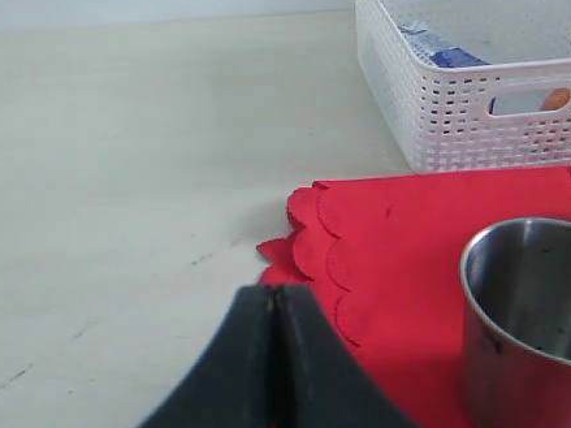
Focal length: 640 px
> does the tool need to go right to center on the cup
Yes.
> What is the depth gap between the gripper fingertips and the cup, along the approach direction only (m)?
0.148 m.
